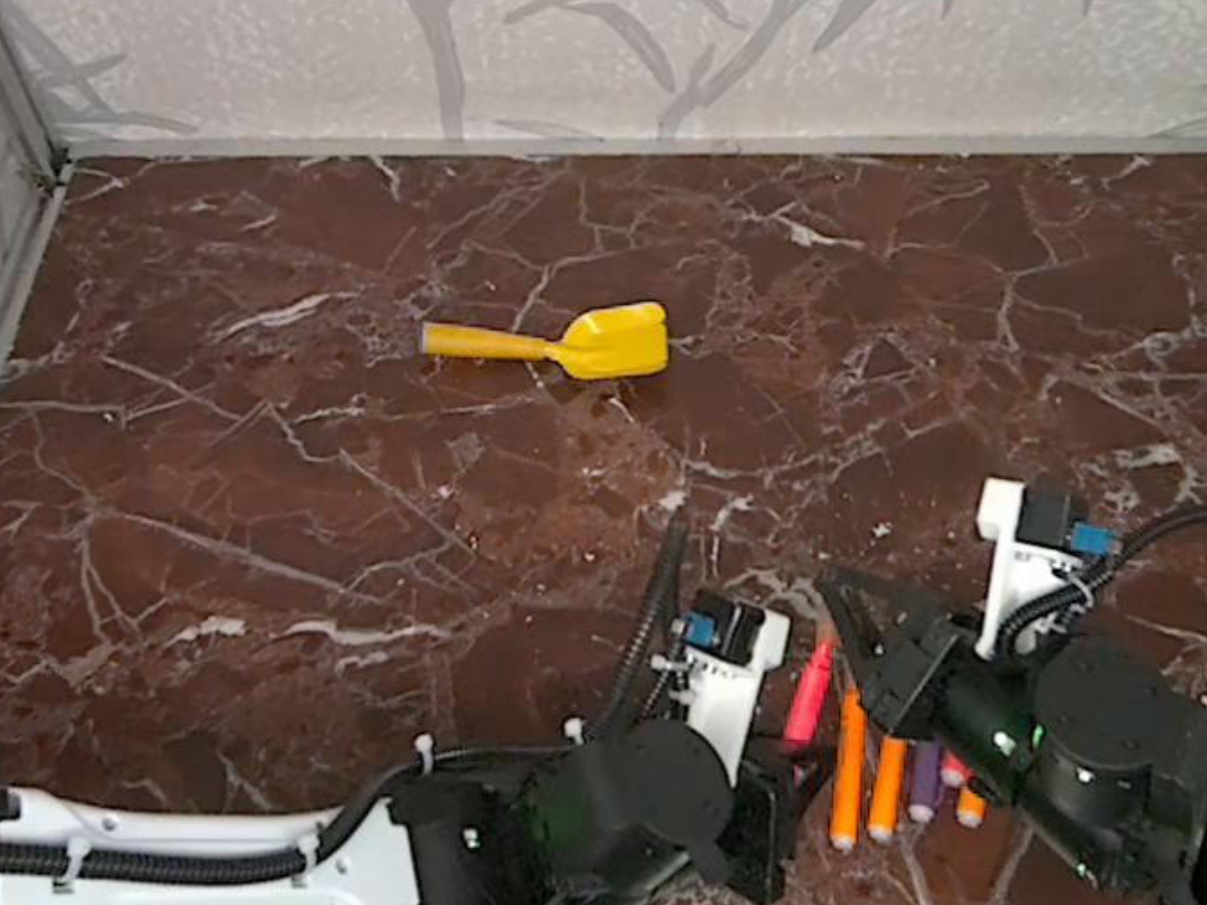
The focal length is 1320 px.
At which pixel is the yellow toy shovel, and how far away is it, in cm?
(615, 340), 109.9 cm
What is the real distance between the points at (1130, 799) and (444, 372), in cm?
64.8
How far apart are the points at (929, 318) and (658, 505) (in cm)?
29.5
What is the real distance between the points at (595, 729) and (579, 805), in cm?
3.1
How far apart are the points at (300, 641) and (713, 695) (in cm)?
37.9
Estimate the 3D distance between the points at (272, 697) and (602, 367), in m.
0.360
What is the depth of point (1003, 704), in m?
0.643
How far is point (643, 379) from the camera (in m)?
1.077
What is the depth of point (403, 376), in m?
1.081
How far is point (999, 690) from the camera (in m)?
0.651
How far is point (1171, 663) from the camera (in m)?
0.926
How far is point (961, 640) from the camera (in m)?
0.649
